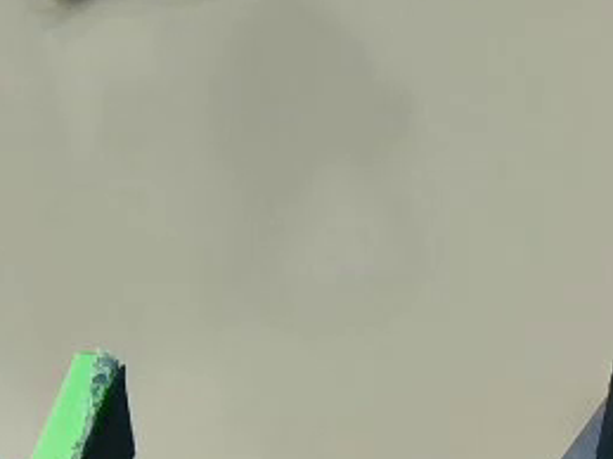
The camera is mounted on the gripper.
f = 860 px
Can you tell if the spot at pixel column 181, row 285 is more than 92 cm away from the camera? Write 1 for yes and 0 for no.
0
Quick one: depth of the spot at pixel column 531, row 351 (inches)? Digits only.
16.3
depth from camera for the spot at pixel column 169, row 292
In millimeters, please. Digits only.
437
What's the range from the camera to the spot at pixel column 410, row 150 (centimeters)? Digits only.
44.8
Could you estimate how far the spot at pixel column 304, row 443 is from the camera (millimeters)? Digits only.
411
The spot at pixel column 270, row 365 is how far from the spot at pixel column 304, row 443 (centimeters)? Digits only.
4.2
